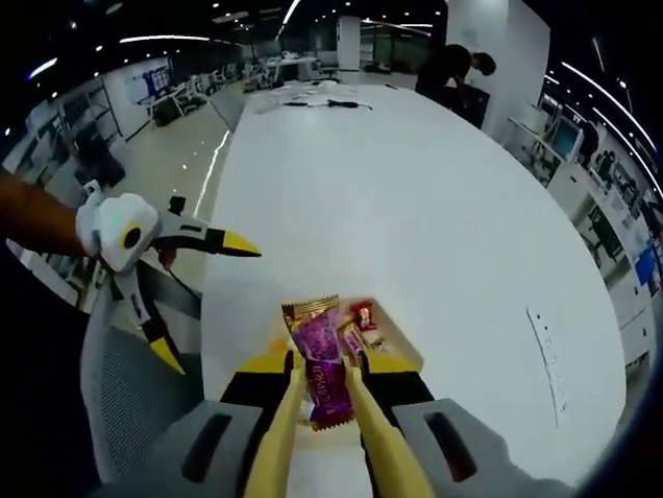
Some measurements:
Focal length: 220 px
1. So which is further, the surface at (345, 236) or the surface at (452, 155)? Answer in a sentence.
The surface at (452, 155) is the more distant one.
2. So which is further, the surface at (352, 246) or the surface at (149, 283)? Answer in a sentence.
The surface at (352, 246) is the more distant one.
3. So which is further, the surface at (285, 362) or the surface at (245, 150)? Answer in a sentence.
The surface at (245, 150) is the more distant one.
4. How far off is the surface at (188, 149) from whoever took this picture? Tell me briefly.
Around 265.8 centimetres.
